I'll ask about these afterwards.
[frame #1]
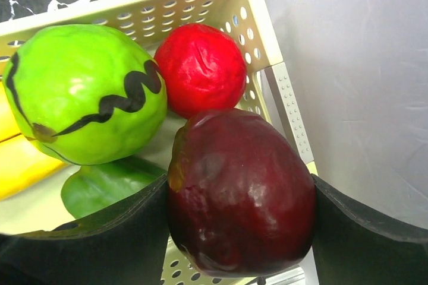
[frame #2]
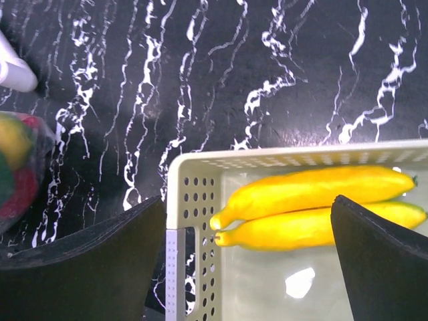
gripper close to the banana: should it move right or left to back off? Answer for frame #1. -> right
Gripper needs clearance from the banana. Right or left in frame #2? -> left
